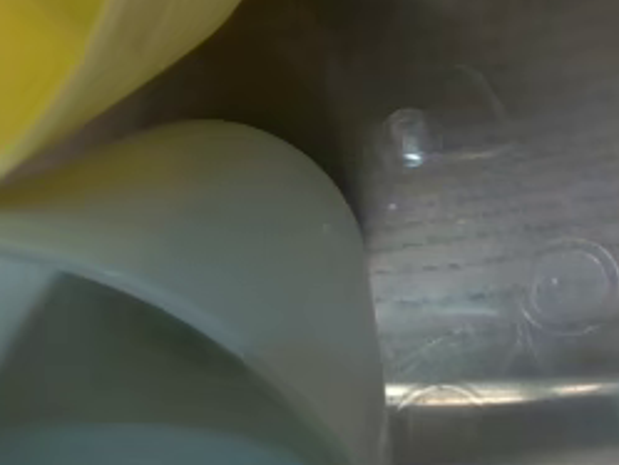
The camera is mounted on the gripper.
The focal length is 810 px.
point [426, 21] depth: 6.0 inches
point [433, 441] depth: 6.7 inches
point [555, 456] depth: 6.6 inches
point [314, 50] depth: 6.1 inches
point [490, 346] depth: 6.5 inches
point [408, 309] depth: 6.5 inches
